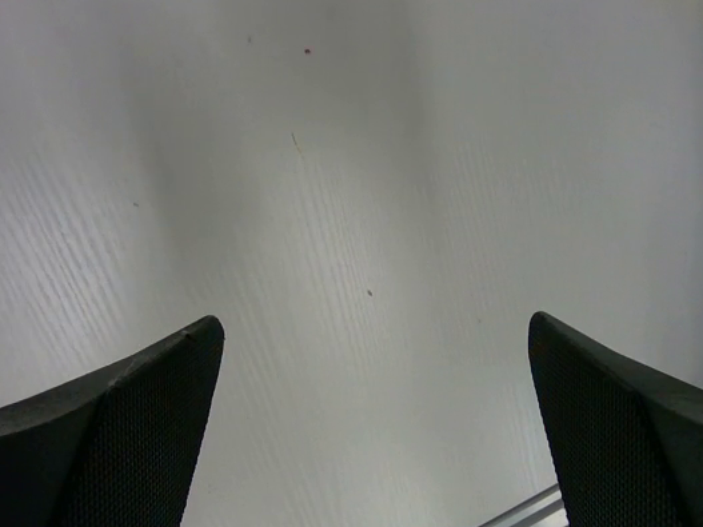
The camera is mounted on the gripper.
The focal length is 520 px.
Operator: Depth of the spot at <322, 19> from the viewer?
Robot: About 26.7 centimeters.
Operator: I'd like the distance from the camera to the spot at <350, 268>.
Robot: It's 30.2 centimeters away.
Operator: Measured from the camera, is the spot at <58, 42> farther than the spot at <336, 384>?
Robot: no
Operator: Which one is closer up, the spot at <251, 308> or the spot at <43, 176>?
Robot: The spot at <43, 176> is the nearer one.
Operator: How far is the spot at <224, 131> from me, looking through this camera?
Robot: That's 26.3 centimeters.
